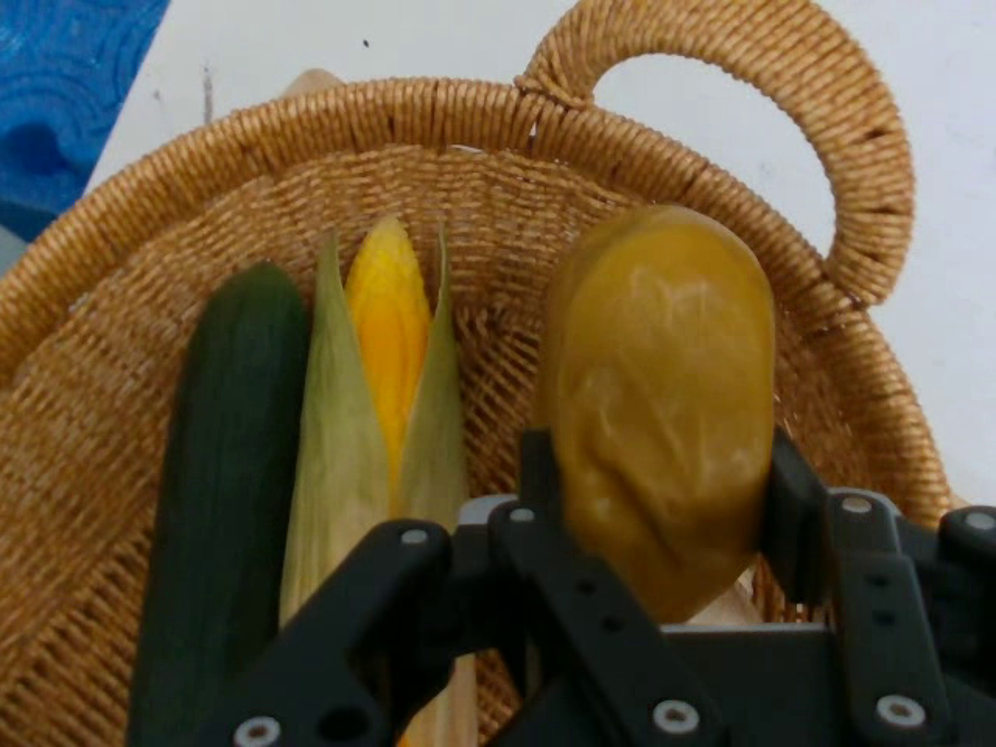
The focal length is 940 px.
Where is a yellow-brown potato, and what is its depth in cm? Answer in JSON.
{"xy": [662, 389], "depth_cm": 16.7}
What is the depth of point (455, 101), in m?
0.253
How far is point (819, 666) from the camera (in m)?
0.112
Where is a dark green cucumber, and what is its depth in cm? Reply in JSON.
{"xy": [217, 500], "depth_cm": 25.6}
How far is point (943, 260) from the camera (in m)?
0.319
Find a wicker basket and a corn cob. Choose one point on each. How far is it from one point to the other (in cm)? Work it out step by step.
Wicker basket: pixel (140, 170), depth: about 25.9 cm
Corn cob: pixel (383, 406), depth: about 24.9 cm
Difference in the image plane: about 9.3 cm
Depth difference = 25.9 - 24.9 = 1.0 cm
Total distance = sqrt(difference in the image plane^2 + depth difference^2) = sqrt(9.3^2 + 1.0^2) = 9.4 cm
